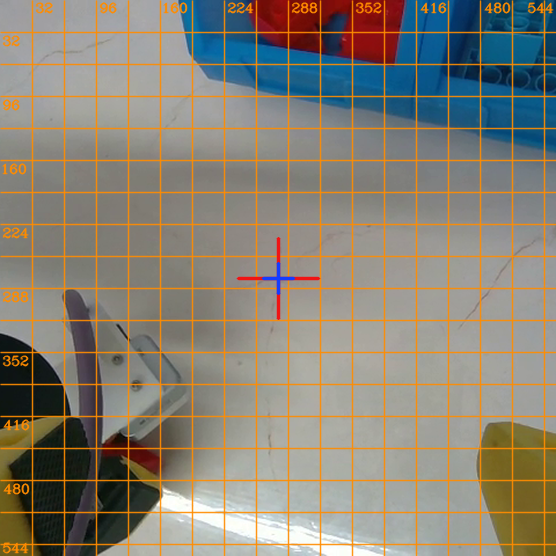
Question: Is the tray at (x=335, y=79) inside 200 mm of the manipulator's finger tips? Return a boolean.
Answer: False

